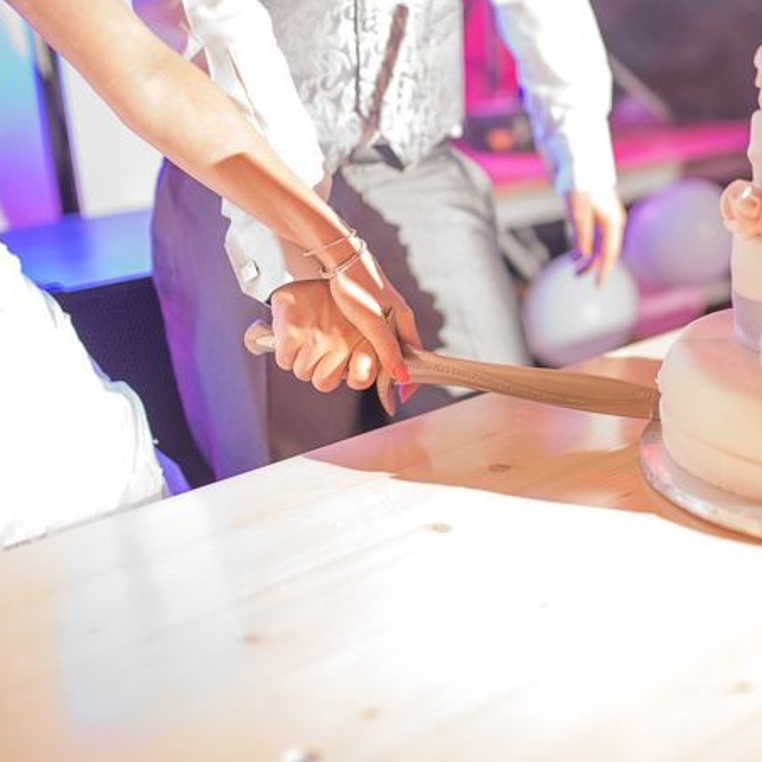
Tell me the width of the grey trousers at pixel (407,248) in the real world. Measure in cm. Roughly 37 cm
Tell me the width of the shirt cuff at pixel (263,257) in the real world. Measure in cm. Roughly 6 cm
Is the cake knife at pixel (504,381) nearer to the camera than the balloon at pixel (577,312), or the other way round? The cake knife
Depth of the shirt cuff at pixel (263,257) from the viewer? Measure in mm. Roughly 1634 mm
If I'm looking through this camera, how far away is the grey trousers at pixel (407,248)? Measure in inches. Roughly 78 in
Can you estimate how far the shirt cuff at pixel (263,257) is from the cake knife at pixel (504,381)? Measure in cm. Roughly 31 cm
